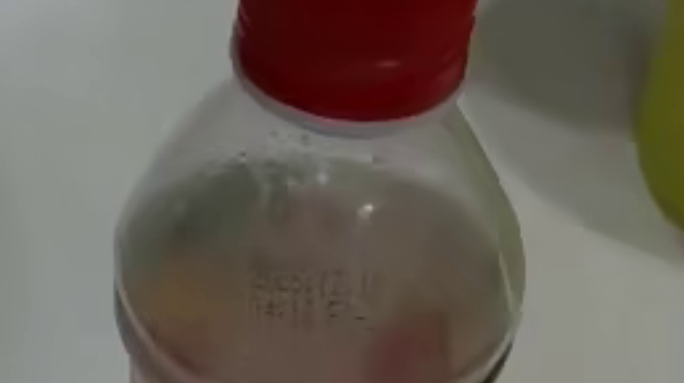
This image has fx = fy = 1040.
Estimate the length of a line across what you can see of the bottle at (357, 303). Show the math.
Physical size ≈ 6.4 cm
Edge pixels: (117, 303), (518, 303)
Size in pixels = 518 - 117 = 401 px
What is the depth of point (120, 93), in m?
0.43
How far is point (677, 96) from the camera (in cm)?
38.9
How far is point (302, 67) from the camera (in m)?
0.13
